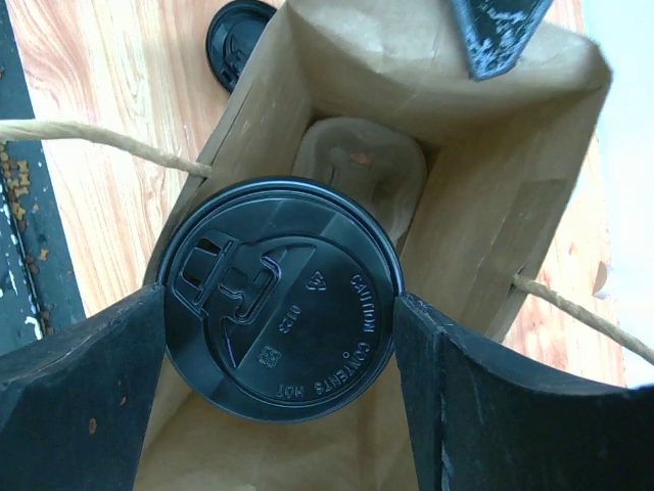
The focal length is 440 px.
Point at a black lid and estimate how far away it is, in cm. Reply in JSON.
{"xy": [281, 278], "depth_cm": 14.4}
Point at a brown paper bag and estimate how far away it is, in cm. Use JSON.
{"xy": [360, 58], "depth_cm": 16.3}
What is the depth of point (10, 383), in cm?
6.9
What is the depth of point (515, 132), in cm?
17.3
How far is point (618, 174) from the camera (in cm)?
62.1
